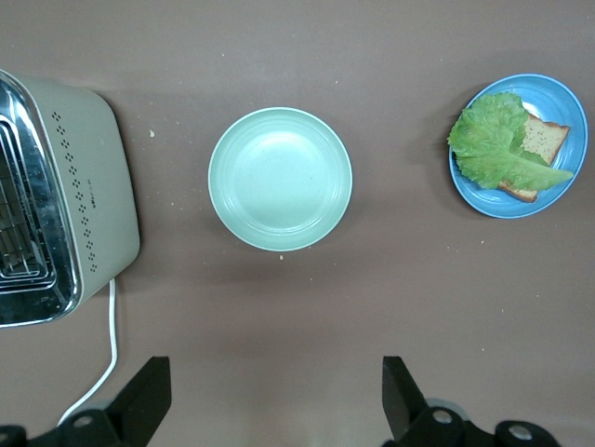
### Please report the distance between the lens and pixel [53, 380]. Tell me briefly.
Around 58 cm.

### Distance of pixel [151, 194] from the lens? Tell me briefly.
52 cm from the camera.

### Where along the depth axis is pixel [246, 270], counting from the camera? Answer in a sentence.
That's 55 cm.

### Which sits in front relative to the camera, pixel [90, 88] or pixel [64, 376]? Answer in a sentence.
The closer one is pixel [90, 88].

### Pixel [405, 286] is how far from the camera? Answer in a sentence.
It's 57 cm away.

### How far from the camera would you say pixel [366, 371] is? Tell me briefly.
Maybe 61 cm.

